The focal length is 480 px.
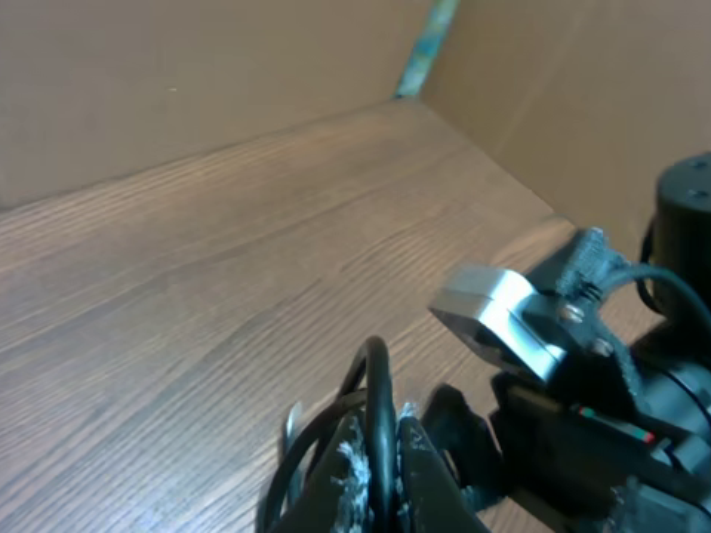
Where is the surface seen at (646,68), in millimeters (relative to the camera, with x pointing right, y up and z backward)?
(437, 297, -687)

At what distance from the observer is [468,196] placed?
0.823m

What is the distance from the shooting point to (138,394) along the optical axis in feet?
1.498

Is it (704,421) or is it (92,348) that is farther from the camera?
(92,348)

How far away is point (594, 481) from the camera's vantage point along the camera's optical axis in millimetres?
166

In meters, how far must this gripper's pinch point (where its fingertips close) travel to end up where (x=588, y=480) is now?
0.118

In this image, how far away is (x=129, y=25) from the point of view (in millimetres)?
495

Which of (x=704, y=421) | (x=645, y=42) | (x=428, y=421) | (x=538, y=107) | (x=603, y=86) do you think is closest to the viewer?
(x=704, y=421)

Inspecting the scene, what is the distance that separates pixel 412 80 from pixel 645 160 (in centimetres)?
46.0

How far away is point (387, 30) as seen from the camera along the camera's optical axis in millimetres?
786

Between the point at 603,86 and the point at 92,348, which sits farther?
the point at 603,86

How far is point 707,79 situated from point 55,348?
864mm

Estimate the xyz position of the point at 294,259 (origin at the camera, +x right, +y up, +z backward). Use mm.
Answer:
(-76, 8, -614)

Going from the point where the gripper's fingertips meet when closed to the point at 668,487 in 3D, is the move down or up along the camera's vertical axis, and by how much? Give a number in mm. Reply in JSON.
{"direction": "down", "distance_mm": 33}

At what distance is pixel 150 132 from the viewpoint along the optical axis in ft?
1.982

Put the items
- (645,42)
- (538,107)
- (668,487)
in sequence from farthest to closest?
(538,107) → (645,42) → (668,487)

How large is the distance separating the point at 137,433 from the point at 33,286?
0.187m

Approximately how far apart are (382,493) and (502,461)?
0.596 feet

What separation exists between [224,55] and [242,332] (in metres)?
0.339

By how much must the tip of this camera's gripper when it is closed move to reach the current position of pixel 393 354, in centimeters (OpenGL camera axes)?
(3.9, -7.0, -47.1)

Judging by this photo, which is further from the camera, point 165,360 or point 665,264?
point 165,360

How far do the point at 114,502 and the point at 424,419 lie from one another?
0.302 meters

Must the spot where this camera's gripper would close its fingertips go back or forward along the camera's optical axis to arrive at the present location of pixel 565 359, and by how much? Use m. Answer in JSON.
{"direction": "forward", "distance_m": 0.072}

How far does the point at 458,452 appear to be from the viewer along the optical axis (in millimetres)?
224

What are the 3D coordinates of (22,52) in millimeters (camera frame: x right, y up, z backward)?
(-295, 191, -448)

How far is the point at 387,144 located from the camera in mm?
845

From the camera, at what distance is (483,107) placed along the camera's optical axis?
2.943 feet
